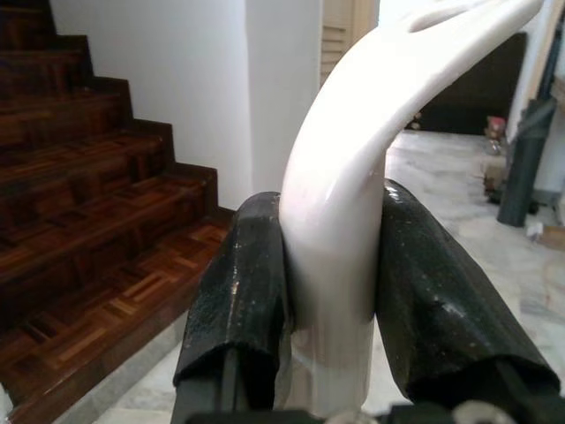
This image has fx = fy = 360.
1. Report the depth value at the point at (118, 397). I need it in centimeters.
98.2 centimeters.
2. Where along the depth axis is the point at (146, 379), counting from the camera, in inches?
41.1 inches.
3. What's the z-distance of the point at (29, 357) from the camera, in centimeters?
89.6 centimeters.
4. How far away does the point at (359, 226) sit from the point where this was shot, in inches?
2.5 inches.
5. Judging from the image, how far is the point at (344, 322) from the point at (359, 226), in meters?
0.024 meters.
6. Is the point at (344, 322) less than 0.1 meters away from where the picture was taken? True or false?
True.
